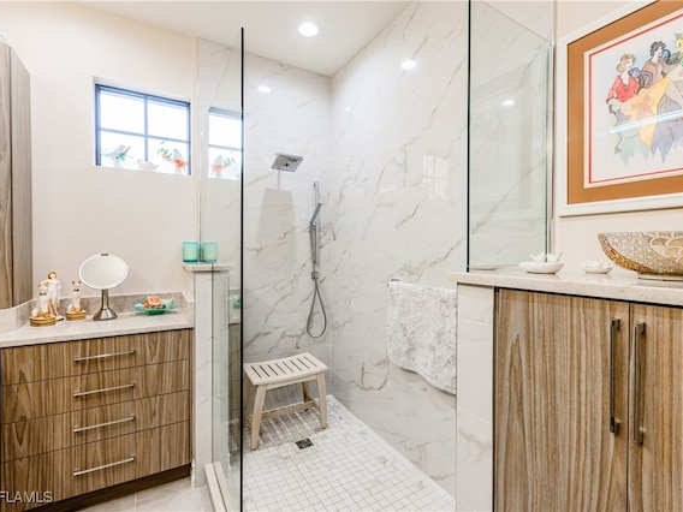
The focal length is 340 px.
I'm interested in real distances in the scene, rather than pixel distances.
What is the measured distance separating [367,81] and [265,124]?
0.85m

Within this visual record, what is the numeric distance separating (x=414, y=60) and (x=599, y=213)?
1.40 meters

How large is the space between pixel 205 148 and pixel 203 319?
1.07m

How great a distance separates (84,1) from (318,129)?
5.36 feet

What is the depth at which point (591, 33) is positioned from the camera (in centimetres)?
121

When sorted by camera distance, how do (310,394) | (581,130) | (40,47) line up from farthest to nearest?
1. (310,394)
2. (40,47)
3. (581,130)

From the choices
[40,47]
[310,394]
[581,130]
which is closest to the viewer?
[581,130]

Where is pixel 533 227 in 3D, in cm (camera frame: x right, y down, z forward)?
(79, -12, 136)

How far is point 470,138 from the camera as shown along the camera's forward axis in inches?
47.5

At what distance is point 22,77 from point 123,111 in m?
0.52

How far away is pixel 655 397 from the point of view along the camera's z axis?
66 cm

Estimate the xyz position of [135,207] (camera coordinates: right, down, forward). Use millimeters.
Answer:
(-1378, -326, 2327)

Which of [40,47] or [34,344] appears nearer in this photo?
[34,344]

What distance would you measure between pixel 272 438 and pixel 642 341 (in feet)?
7.21

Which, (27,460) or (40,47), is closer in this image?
(27,460)

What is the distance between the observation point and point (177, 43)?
2.43 metres

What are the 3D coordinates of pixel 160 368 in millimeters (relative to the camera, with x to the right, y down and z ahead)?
(-990, 618, 1901)

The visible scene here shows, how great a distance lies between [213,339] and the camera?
6.47ft

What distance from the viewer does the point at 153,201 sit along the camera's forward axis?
2372mm

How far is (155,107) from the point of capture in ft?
8.17

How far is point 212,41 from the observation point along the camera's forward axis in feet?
8.21

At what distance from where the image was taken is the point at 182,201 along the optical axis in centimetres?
245

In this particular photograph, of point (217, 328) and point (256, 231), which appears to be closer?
point (217, 328)
